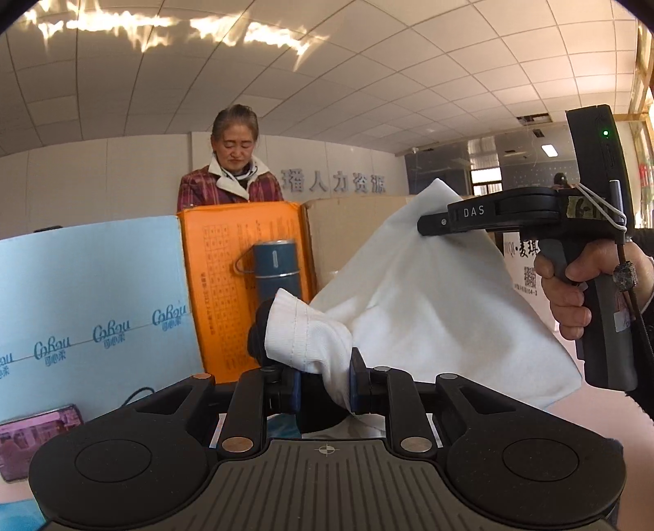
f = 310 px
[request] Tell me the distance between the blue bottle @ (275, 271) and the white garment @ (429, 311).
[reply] 0.258m.
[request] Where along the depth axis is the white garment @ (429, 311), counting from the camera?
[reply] 0.195m.
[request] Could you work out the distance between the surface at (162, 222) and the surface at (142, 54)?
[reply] 2.535m.
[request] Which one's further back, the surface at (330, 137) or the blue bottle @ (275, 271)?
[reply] The surface at (330, 137).
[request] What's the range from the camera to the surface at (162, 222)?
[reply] 0.369m.
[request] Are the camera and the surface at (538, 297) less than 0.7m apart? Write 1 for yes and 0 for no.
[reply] 1
